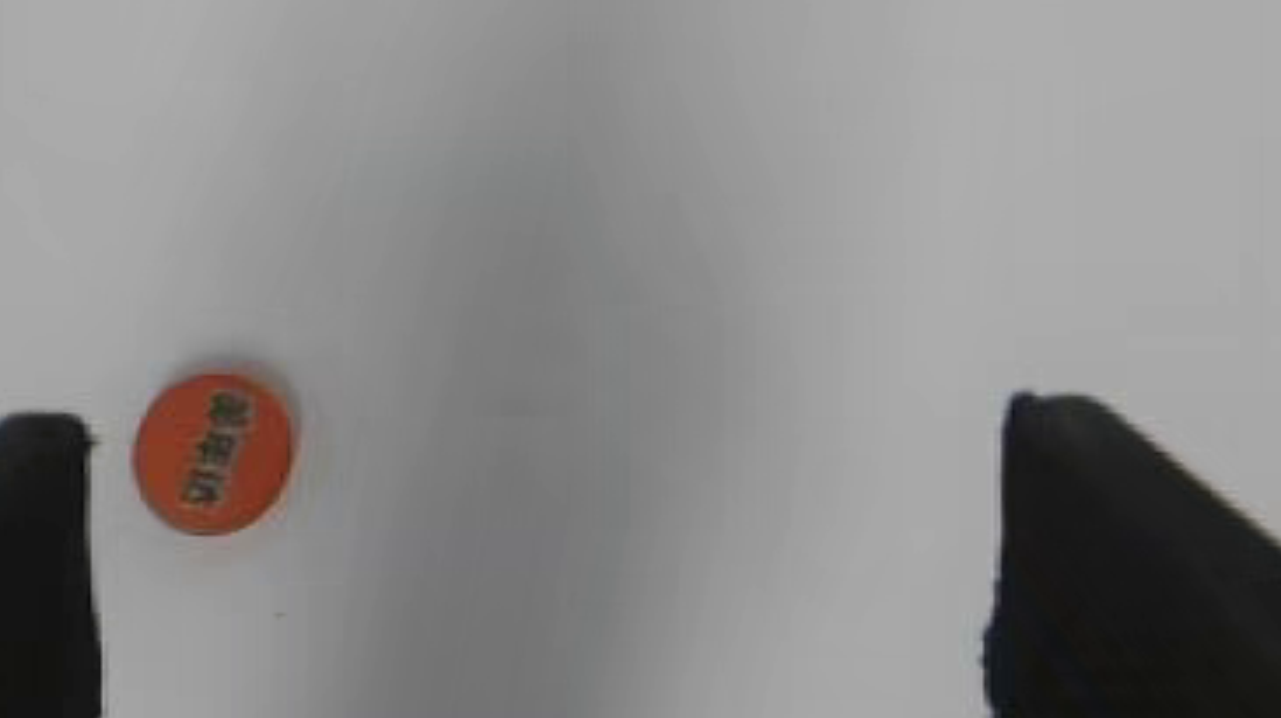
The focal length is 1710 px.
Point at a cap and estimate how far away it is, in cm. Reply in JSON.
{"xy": [215, 446], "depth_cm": 29.7}
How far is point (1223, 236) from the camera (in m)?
0.357
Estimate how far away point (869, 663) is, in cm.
32.4
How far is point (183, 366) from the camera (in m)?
0.311
